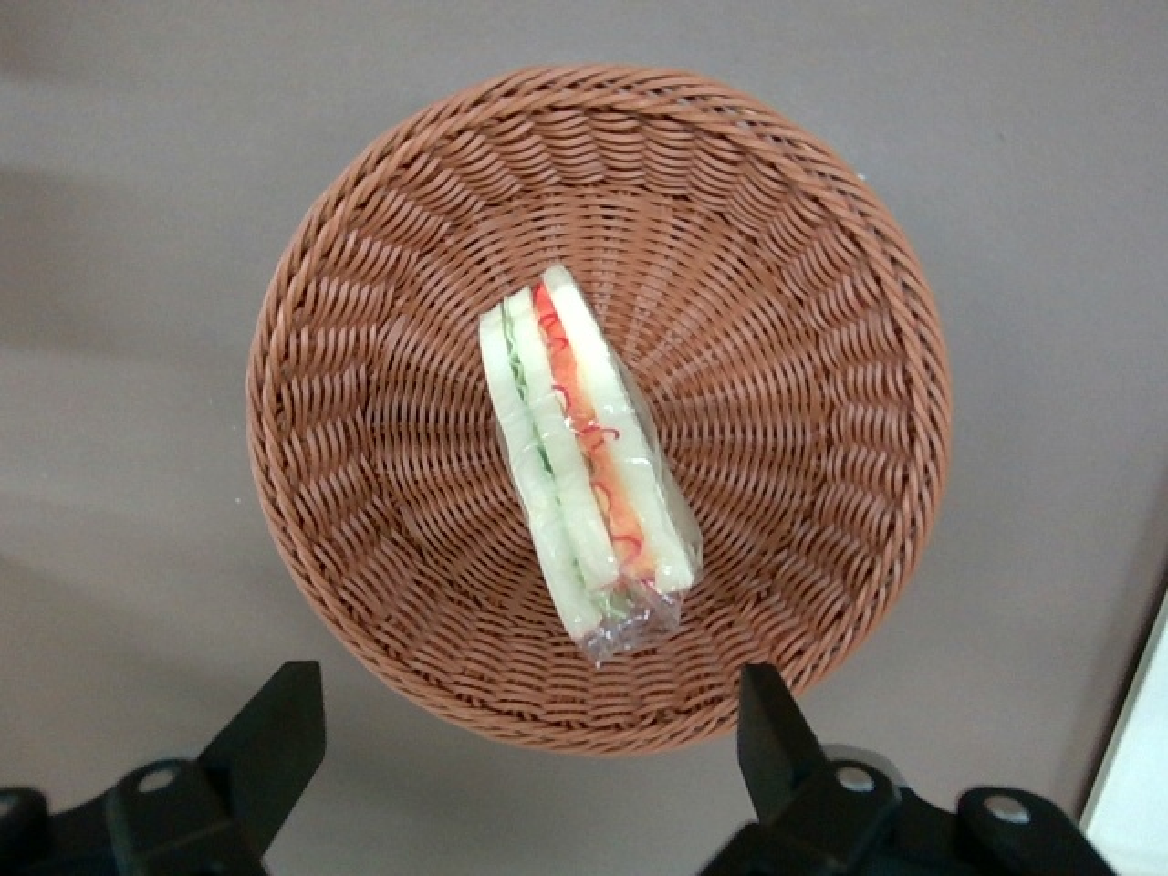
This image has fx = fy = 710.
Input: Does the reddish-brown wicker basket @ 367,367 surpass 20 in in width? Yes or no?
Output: no
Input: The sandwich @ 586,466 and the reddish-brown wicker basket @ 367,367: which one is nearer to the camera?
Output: the sandwich
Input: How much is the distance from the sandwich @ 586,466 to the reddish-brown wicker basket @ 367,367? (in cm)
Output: about 14.5 cm
